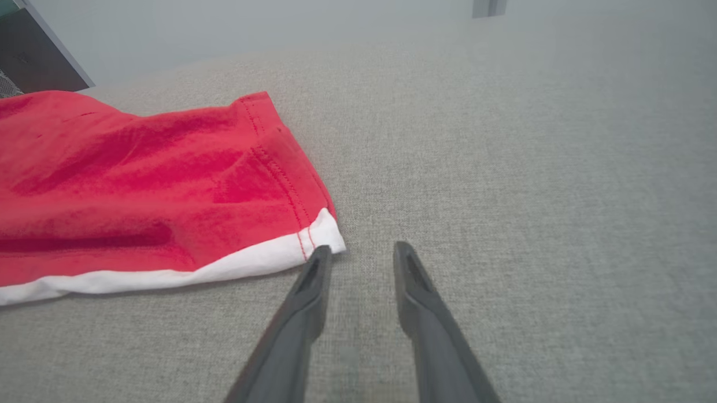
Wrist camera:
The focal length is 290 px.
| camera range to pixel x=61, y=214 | 15.0 centimetres |
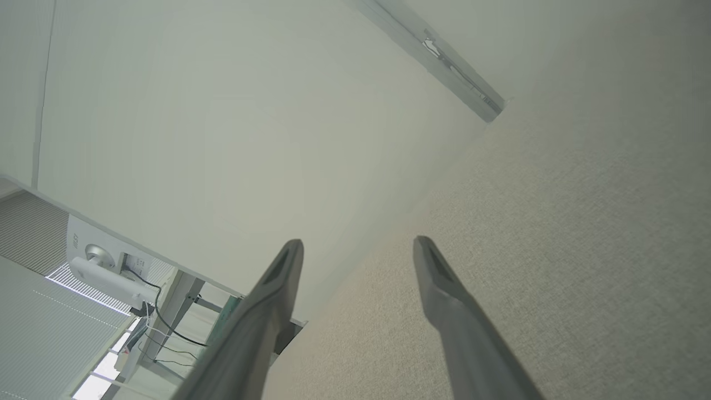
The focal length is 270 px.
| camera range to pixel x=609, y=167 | 21.6 centimetres |
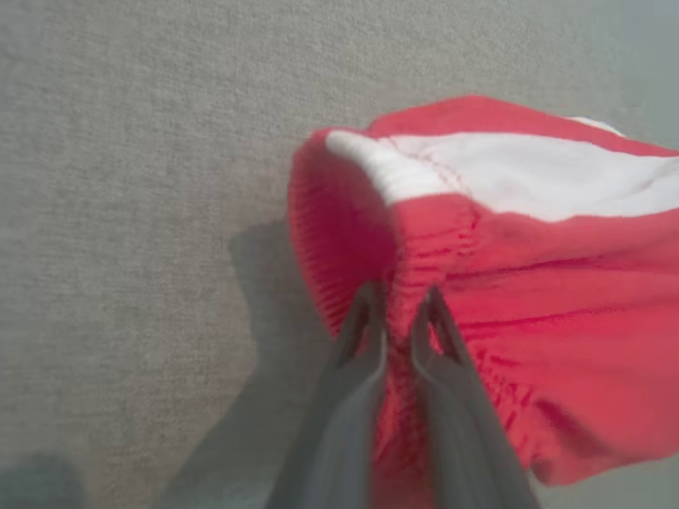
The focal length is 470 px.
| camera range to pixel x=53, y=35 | 13.0 centimetres |
